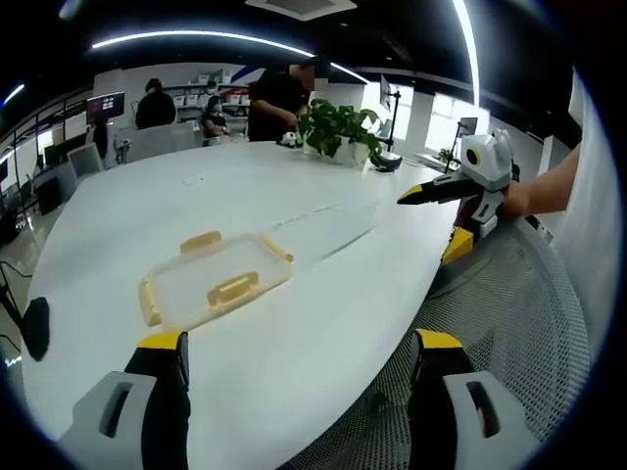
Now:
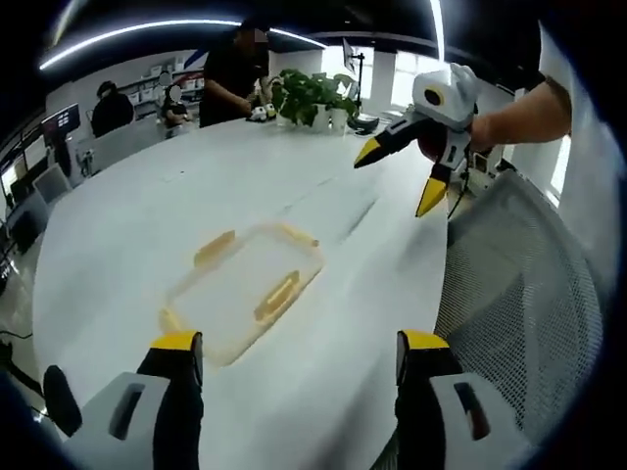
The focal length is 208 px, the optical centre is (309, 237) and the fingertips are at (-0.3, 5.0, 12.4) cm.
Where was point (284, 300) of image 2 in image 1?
[239, 294]
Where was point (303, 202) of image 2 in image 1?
[296, 222]
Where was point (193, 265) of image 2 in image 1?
[179, 253]
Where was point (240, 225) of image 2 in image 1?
[232, 231]
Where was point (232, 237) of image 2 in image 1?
[218, 237]
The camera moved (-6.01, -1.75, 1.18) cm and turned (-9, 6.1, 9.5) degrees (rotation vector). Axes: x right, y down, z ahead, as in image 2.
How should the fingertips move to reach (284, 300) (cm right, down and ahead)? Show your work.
Match in image 1: (239, 294)
Lens distortion: small
Corrected for the turn = (239, 294) rotated by (9, -6.1, -9.5) degrees = (224, 274)
Shift in x = 224 - 284 = -60 px
Pixels from centre = 224 - 309 = -85 px
Depth = (focal length * move right - pixels from centre * move ahead) / shift = (208 * (-6.01) - (-85) * 1.18) / (-60) = (-1250.08 - (-100.3)) / (-60) = -1149.78 / (-60) = 19.2 cm
Right of the camera ~ -2.4 cm
Down from the camera ~ 6.0 cm
From the fingertips = (right, down, depth) - fingertips = (-2.4, 6.0, 19.2) - (-0.3, 5.0, 12.4) = (-2.1, 1.0, 6.8) cm
Between the fingers? no
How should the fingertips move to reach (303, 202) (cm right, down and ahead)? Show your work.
Match in image 1: (296, 222)
Lens distortion: small
Corrected for the turn = (296, 222) rotated by (9, -6.1, -9.5) degrees = (268, 193)
Shift in x = 268 - 303 = -35 px
Pixels from centre = 268 - 309 = -41 px
Depth = (focal length * move right - pixels from centre * move ahead) / shift = (208 * (-6.01) - (-41) * 1.18) / (-35) = (-1250.08 - (-48.38)) / (-35) = -1201.7 / (-35) = 34.3 cm
Right of the camera ~ -1.1 cm
Down from the camera ~ -5.9 cm
From the fingertips = (right, down, depth) - fingertips = (-1.1, -5.9, 34.3) - (-0.3, 5.0, 12.4) = (-0.8, -10.9, 21.9) cm
Between the fingers? no
